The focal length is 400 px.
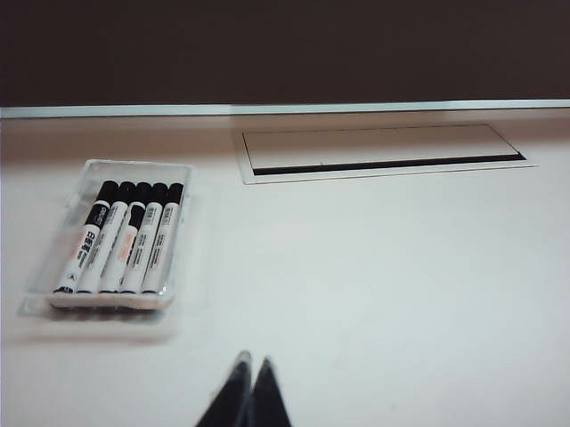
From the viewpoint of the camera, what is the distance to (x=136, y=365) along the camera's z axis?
11.00 inches

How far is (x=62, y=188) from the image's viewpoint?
16.07 inches

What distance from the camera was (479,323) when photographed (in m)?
0.337

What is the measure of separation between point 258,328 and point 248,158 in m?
0.232

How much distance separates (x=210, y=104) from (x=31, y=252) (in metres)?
0.282

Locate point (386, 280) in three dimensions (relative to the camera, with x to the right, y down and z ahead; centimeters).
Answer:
(8.4, 5.9, 36.2)

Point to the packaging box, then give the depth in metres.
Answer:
[133,165], 0.403 metres

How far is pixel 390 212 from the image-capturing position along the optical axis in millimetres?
436

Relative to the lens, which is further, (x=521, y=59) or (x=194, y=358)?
(x=521, y=59)

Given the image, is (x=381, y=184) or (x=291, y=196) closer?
(x=291, y=196)

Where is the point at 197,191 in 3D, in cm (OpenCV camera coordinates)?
(-10.1, -2.4, 42.8)

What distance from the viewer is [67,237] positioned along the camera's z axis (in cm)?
34.8

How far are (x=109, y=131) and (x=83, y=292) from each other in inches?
10.21

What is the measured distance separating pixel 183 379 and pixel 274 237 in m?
0.155

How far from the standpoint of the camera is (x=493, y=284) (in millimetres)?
373

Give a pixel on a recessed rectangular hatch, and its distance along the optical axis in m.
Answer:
[383, 150], 0.529 m

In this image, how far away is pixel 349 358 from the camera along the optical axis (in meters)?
0.301

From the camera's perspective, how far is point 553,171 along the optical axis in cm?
53.6

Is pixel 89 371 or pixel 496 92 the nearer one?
pixel 89 371
